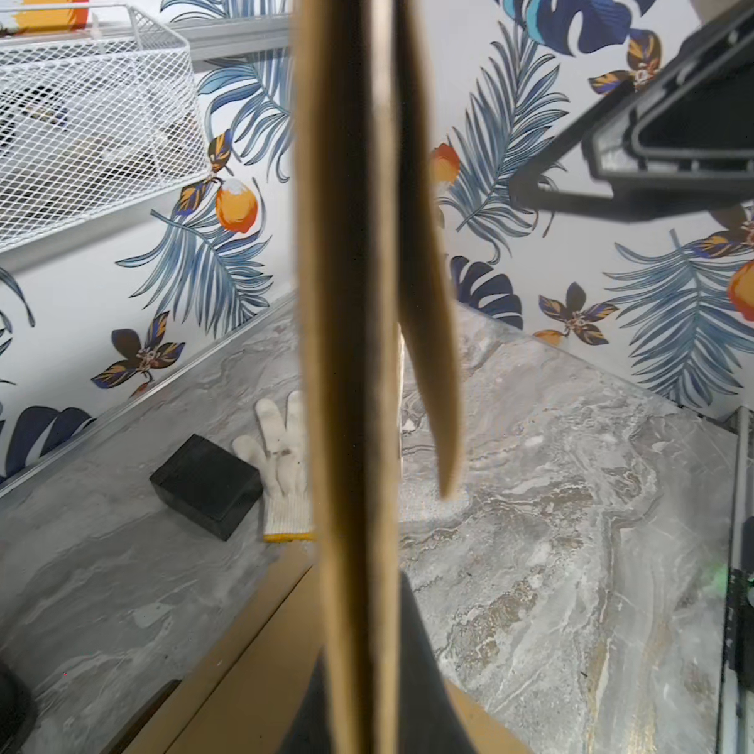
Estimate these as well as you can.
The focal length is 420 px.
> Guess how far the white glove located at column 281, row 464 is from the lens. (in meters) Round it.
0.54 m
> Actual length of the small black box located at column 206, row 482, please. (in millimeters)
111 mm
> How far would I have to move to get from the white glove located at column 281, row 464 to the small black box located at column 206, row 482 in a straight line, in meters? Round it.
0.10 m
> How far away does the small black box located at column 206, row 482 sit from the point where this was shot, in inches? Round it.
19 in
